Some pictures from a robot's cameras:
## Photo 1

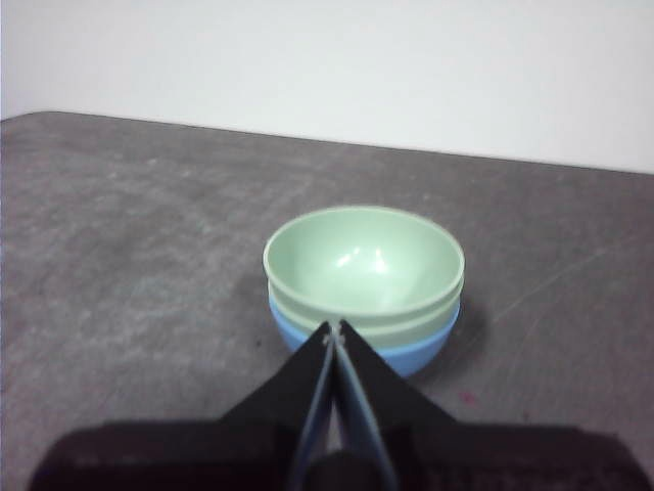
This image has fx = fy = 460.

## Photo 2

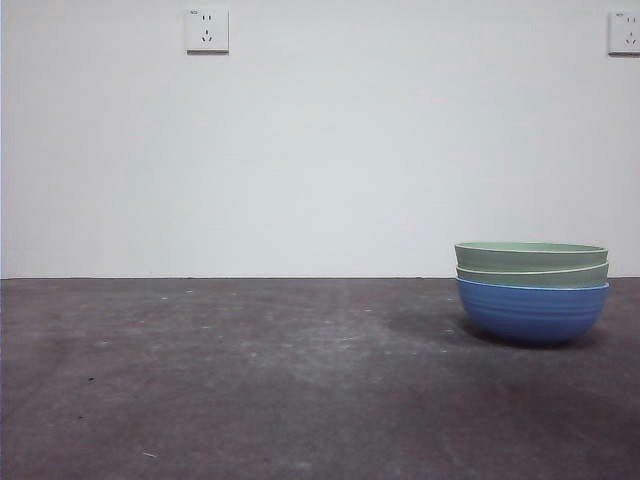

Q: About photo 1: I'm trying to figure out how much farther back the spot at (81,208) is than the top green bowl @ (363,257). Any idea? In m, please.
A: 0.176
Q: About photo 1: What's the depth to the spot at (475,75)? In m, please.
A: 0.706
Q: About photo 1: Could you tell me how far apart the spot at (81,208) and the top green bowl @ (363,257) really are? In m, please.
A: 0.380
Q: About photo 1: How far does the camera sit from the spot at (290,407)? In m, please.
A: 0.084
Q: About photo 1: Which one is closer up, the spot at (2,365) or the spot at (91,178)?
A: spot at (2,365)
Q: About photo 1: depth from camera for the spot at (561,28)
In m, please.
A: 0.644
